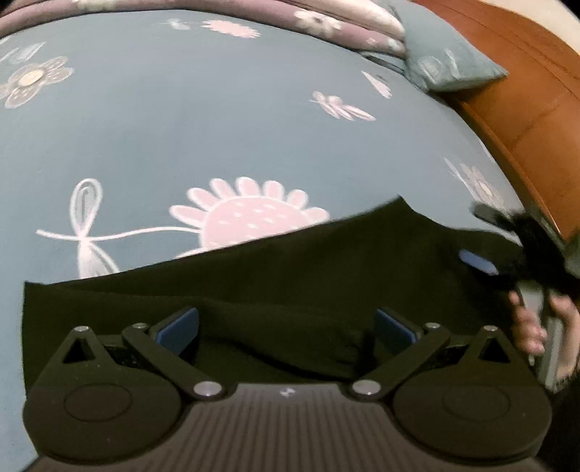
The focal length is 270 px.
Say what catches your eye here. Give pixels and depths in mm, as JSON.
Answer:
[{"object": "black garment", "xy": [290, 276], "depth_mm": 206}, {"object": "pillow", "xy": [446, 65], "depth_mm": 678}, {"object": "blue floral bed", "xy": [217, 119], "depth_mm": 294}]

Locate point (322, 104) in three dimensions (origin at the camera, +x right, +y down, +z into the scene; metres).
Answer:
(0.060, -0.239, 0.409)

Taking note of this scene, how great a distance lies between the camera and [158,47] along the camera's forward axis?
0.369 m

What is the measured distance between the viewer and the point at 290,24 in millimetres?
642

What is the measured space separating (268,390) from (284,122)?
0.340m

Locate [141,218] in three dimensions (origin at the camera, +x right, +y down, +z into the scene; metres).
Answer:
(-0.118, -0.022, 0.195)

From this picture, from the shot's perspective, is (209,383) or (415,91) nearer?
(209,383)

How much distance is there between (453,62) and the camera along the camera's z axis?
2.178 feet

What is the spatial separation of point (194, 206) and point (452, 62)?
102.4 cm

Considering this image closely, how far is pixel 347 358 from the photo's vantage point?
15.7cm

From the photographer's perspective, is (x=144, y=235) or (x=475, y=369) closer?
(x=475, y=369)

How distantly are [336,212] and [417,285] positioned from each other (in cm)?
11.3

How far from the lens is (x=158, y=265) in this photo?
0.558 ft

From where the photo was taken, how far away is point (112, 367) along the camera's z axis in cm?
6.4

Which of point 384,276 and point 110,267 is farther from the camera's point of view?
point 384,276

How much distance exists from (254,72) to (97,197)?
35.6 cm

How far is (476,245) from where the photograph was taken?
302 millimetres

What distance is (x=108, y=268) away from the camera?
0.540 feet
